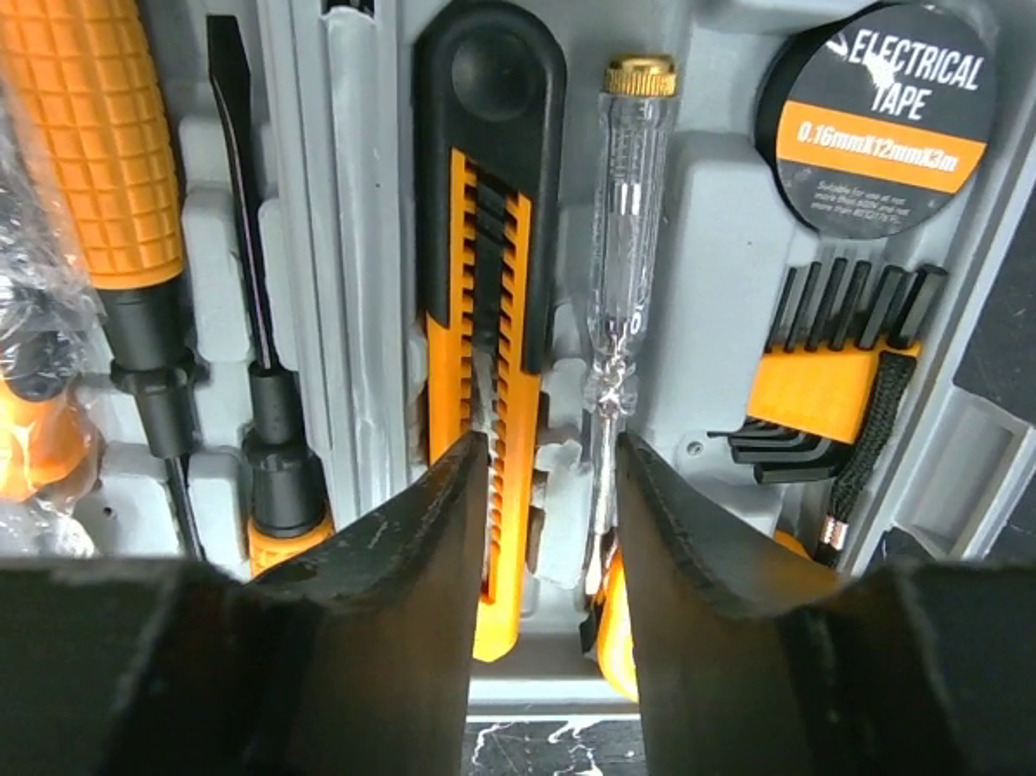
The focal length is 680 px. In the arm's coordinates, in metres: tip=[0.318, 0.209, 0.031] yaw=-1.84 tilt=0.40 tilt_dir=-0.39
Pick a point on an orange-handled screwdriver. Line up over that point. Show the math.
Orange-handled screwdriver: at (71, 26)
Where the gripper would land: (550, 417)
Gap right in the image ≈ -0.074 m
Gap up in the image ≈ 0.085 m
Image right, in the arm's axes = (cos(yaw), sin(yaw)) = (cos(-1.84), sin(-1.84)) = (-0.266, -0.964)
Image up, in the arm's axes = (-sin(yaw), cos(yaw)) = (0.964, -0.266)
Move = gap right × image right + gap up × image up = -0.074 × (-0.266, -0.964) + 0.085 × (0.964, -0.266) = (0.102, 0.049) m
Goal = tip + move = (0.318, 0.209) + (0.102, 0.049) = (0.420, 0.258) m
Distance to move = √(0.102² + 0.049²) = 0.113 m
Lined up before moving (within 0.02 m)? 0.113 ≥ 0.02, so no
